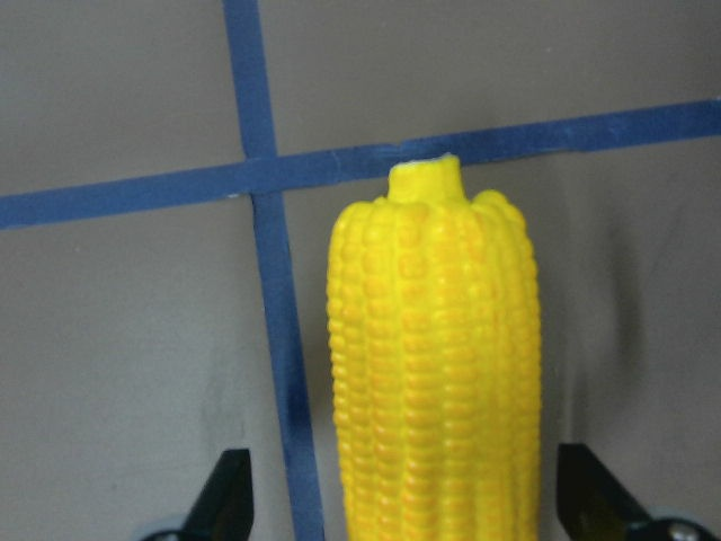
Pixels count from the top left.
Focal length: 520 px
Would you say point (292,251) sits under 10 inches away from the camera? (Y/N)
Y
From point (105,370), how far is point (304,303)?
roughly 2.6 inches
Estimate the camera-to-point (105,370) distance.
roughly 6.4 inches
